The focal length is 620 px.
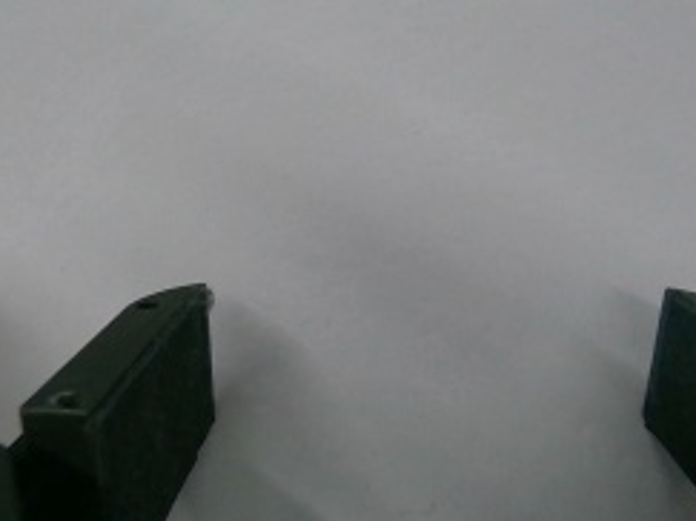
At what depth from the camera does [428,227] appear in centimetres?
12.1

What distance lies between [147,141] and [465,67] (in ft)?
0.24

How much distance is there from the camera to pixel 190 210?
12.5cm

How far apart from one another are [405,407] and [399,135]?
0.06 meters

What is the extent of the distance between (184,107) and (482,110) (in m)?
0.07

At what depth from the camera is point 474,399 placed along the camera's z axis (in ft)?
0.34

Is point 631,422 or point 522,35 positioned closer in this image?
point 631,422

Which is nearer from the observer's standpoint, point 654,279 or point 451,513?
point 451,513

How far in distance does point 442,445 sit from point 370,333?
23 millimetres

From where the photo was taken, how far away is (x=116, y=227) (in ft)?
0.41

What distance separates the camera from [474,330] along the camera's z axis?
109mm

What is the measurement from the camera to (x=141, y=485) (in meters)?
0.07

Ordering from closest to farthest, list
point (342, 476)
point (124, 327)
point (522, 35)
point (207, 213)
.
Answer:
point (124, 327)
point (342, 476)
point (207, 213)
point (522, 35)

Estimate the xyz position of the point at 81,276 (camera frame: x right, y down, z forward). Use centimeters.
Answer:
(-5.0, 0.3, 11.8)

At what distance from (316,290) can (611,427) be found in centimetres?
5.6

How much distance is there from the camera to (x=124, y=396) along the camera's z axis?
0.211ft

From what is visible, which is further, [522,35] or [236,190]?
[522,35]

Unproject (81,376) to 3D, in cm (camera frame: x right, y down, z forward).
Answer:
(-2.8, 1.2, 6.6)

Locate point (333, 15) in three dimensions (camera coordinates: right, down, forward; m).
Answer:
(-0.003, -0.060, 0.155)

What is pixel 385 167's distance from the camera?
13.0cm

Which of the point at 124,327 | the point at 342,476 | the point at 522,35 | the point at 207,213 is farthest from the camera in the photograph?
the point at 522,35

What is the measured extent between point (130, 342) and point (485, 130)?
0.09 m

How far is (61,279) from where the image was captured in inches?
4.64
